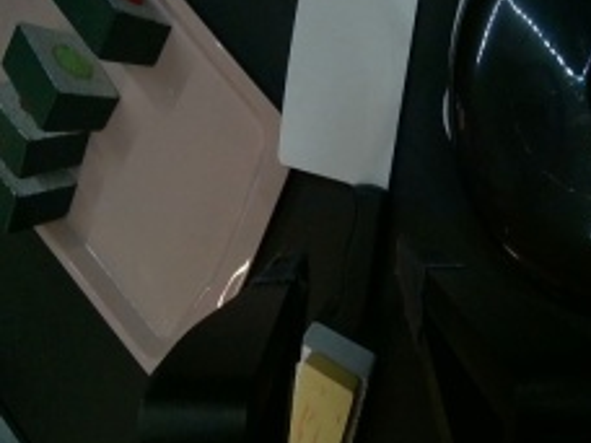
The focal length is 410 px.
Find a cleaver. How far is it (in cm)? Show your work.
Pixel: (356, 50)
Edges: (285, 91), (398, 109)
Size in the image = sqrt((398 - 285)**2 + (109 - 91)**2) = 114 px
True size ~ 5.5 cm
Distance = focal length * true size / size in the image = 410 * 5.5 / 114 = 19.8 cm
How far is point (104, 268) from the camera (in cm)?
25.9
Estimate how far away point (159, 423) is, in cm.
7.1
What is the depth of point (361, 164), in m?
0.190
